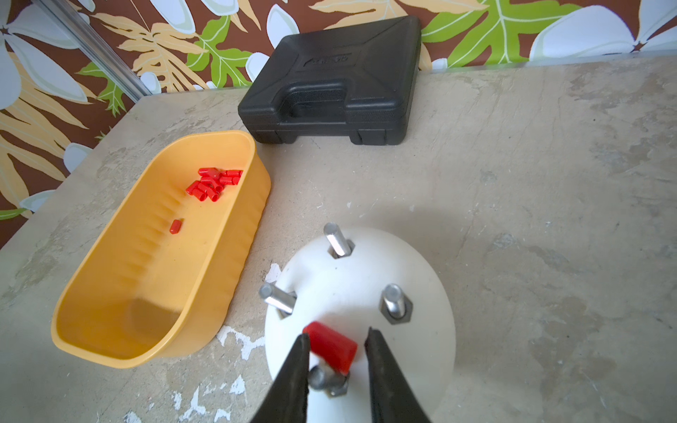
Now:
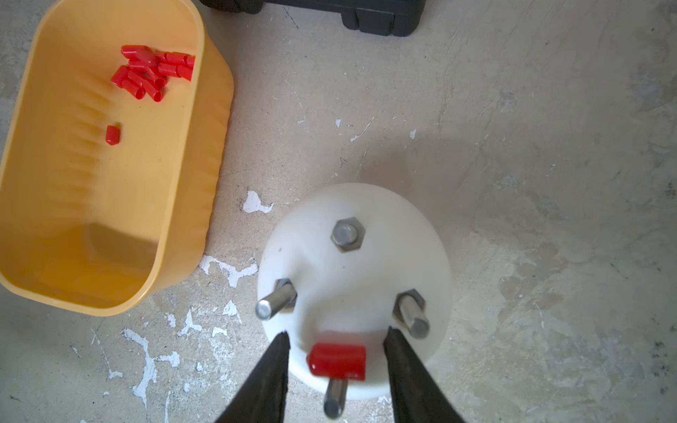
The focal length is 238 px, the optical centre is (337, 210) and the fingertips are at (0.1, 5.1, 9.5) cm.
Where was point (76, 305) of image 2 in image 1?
[102, 356]
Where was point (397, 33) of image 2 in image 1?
[391, 143]
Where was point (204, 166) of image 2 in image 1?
[239, 239]
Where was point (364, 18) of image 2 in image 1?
[365, 136]
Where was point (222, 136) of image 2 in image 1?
[257, 220]
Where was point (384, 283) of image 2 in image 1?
[370, 281]
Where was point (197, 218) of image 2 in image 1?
[226, 284]
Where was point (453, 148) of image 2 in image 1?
[449, 216]
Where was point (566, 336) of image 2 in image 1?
[642, 420]
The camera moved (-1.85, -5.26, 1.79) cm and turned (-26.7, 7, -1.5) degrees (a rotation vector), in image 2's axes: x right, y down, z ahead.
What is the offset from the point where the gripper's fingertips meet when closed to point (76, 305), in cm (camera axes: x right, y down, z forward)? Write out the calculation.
Match in image 1: (102, 356)
Lens distortion: small
With the camera's turn undone = (102, 356) rotated by (26.7, -7, 1.5) degrees = (79, 233)
Shift in y = 233 − 305 = -72 px
Pixels from centre = 233 − 210 = 23 px
Depth = (focal length × move down − pixels from centre × move ahead) / shift = (238 × (-5.26) − 23 × 1.79) / (-72) = (-1251.88 − 41.17) / (-72) = -1293.05 / (-72) = 18.0 cm
Right of the camera ≈ -19.8 cm
Down from the camera ≈ 6.6 cm
From the fingertips = (right, down, depth) − fingertips = (-19.8, 6.6, 18.0) − (0.1, 5.1, 9.5) = (-19.9, 1.5, 8.5) cm
Between the fingers? no
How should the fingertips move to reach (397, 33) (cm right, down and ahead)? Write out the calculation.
Match in image 1: (391, 143)
Lens distortion: small, but non-square pixels can throw off triangulation
Depth ≈ 22.1 cm
Right of the camera ≈ 5.6 cm
Down from the camera ≈ -15.4 cm
From the fingertips = (right, down, depth) − fingertips = (5.6, -15.4, 22.1) − (0.1, 5.1, 9.5) = (5.5, -20.5, 12.6) cm
Between the fingers? no
